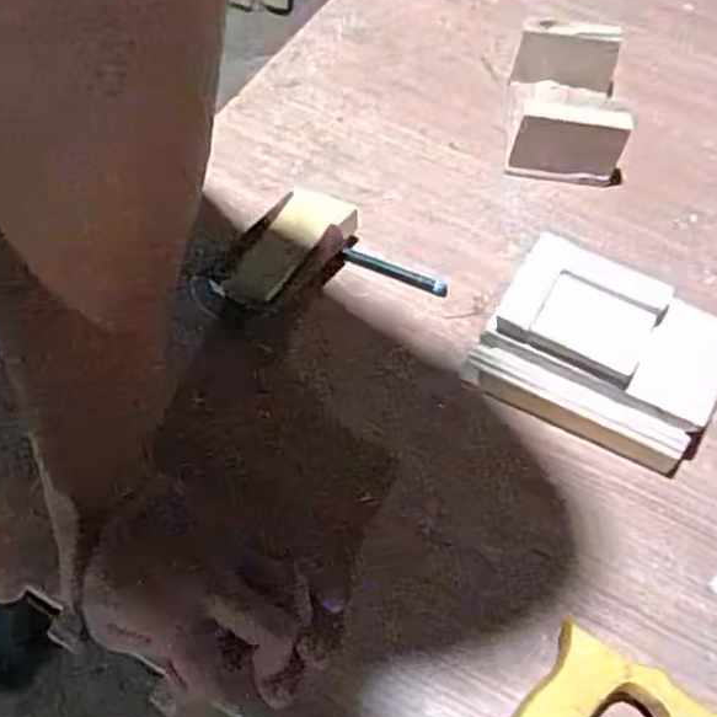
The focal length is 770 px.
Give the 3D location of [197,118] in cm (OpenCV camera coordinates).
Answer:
(-5.2, -7.6, 26.6)

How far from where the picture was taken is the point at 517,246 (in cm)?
57.0

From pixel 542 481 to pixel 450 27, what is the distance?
0.439m

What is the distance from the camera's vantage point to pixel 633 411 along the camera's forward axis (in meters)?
0.462

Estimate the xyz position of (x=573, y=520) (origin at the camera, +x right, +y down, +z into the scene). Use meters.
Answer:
(0.128, 0.098, 0.452)

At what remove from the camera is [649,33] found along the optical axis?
734mm

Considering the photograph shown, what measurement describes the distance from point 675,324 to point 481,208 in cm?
17.0

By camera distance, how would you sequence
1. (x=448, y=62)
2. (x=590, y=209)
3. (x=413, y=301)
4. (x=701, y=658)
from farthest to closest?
(x=448, y=62) → (x=590, y=209) → (x=413, y=301) → (x=701, y=658)

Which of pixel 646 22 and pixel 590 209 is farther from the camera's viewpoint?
pixel 646 22

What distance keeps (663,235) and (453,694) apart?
38.3cm

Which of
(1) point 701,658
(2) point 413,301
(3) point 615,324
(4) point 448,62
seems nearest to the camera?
(1) point 701,658

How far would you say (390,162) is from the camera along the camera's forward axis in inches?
24.21

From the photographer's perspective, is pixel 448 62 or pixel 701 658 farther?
pixel 448 62

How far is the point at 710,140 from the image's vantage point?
25.85 inches

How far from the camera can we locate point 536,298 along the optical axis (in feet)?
1.607

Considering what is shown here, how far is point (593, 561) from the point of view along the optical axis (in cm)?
43.6

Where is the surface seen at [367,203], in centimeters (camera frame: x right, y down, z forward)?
(0.6, -10.9, 59.1)

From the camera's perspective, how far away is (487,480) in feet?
1.553

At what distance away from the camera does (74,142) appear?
10.35 inches

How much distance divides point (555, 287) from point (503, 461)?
11.4 centimetres

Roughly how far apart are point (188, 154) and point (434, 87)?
1.459 feet

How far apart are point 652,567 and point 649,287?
17.6 cm

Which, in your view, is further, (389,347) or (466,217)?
(466,217)
